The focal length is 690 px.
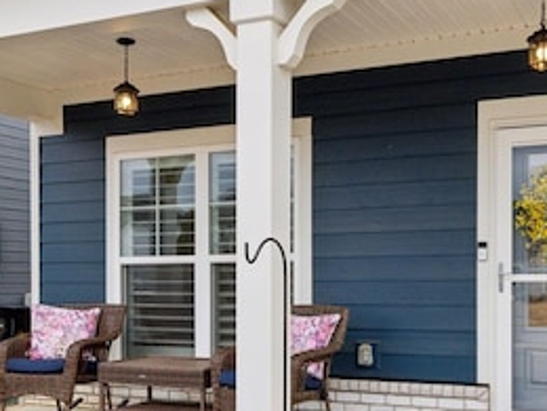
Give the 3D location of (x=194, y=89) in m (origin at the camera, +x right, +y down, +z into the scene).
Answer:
(-0.57, -0.87, 5.71)

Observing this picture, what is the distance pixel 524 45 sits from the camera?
4.28 meters

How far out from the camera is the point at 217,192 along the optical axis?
5.57m

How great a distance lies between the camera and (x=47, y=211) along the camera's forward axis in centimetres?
639

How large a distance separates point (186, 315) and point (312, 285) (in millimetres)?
1182

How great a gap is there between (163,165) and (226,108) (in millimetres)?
734

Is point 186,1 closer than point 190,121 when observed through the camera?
Yes

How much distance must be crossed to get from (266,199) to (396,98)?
1865 mm

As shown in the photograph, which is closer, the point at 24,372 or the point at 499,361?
the point at 499,361

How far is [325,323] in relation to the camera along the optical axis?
4.52 metres

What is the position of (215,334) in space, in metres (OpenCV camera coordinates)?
(-0.43, 0.99, 5.44)

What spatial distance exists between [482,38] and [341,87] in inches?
41.5

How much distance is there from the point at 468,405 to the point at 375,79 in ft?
7.55

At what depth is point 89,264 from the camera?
20.1 ft

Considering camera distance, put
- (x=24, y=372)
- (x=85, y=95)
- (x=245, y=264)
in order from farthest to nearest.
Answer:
(x=85, y=95) > (x=24, y=372) > (x=245, y=264)

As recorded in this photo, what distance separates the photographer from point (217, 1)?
11.6 feet

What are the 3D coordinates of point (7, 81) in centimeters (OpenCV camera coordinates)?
(-204, -94, 618)

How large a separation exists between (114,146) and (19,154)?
244 inches

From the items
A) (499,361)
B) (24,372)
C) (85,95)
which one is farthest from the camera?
(85,95)

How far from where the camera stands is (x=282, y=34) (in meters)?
3.37

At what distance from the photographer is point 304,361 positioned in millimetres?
4077

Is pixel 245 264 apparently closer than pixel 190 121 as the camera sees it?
Yes

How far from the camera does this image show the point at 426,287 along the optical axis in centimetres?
450
